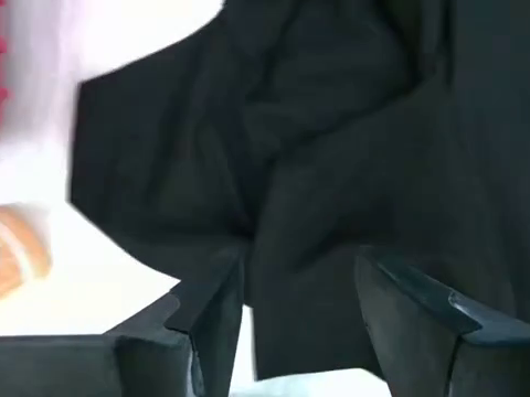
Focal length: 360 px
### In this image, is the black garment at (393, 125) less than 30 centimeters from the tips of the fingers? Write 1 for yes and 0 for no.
1

